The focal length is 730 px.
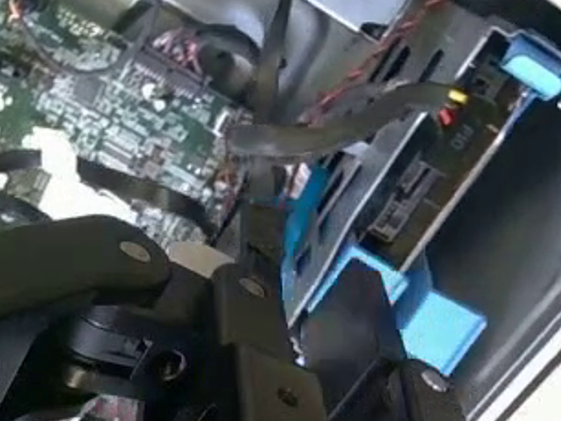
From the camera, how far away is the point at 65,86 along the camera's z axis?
341mm

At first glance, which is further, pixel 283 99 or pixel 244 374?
pixel 283 99

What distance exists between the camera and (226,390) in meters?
0.088

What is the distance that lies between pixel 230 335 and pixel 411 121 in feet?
0.432

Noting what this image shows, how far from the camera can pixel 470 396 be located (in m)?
0.239

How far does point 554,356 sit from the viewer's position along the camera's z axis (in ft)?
0.709

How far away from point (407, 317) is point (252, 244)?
110mm

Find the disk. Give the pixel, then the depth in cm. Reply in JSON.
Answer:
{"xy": [426, 182], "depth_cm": 21.6}

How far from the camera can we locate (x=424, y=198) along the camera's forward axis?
0.713 feet

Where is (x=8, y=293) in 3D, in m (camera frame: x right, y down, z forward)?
(-0.033, 0.010, 0.087)

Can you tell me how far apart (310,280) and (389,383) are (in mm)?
113

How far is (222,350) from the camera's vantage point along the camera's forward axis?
0.097 m

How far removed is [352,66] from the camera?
34.6cm

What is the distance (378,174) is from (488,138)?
0.033m

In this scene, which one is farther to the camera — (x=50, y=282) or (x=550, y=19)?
(x=550, y=19)

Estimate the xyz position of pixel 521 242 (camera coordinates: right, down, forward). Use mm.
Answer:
(89, 12, 267)

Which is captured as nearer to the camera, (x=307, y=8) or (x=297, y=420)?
(x=297, y=420)

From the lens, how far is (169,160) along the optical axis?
1.154ft
